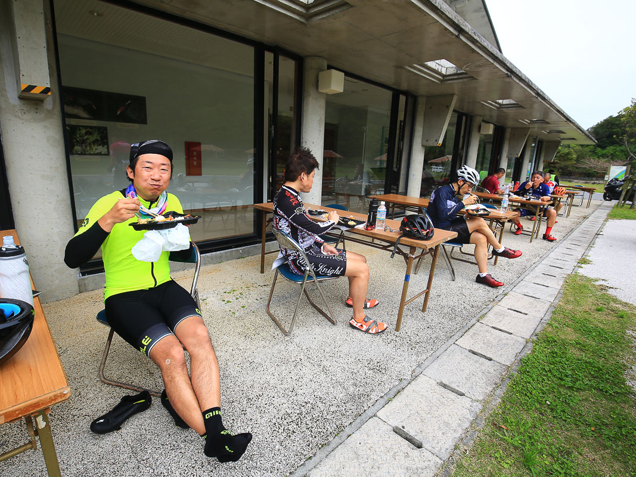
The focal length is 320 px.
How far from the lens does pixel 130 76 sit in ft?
20.2

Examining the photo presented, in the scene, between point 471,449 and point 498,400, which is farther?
point 498,400

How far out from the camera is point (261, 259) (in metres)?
4.01

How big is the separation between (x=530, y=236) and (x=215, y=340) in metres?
7.15

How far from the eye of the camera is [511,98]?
705 cm

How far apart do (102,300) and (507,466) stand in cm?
338

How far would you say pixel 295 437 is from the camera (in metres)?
1.73

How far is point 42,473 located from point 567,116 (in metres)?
12.4

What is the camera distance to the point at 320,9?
11.0 feet

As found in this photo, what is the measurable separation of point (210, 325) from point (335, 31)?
11.7 feet

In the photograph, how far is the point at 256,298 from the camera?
334cm

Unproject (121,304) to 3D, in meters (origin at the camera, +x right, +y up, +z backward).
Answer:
(-1.07, -0.36, -1.70)

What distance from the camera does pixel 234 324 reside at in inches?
111

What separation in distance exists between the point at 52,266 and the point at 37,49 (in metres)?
1.83

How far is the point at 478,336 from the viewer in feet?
9.57

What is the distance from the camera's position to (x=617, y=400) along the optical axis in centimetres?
226

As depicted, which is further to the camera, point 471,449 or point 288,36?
point 288,36

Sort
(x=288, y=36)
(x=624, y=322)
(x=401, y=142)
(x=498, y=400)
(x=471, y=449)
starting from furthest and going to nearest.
1. (x=401, y=142)
2. (x=288, y=36)
3. (x=624, y=322)
4. (x=498, y=400)
5. (x=471, y=449)

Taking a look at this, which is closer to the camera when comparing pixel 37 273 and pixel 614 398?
pixel 614 398

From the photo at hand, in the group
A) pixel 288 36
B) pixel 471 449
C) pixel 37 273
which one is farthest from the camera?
pixel 288 36

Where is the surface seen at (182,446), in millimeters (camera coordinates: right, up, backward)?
(-698, -1065, -1614)

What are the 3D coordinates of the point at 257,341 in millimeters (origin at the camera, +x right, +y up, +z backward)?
(-497, -834, -2577)

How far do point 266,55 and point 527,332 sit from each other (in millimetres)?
4528
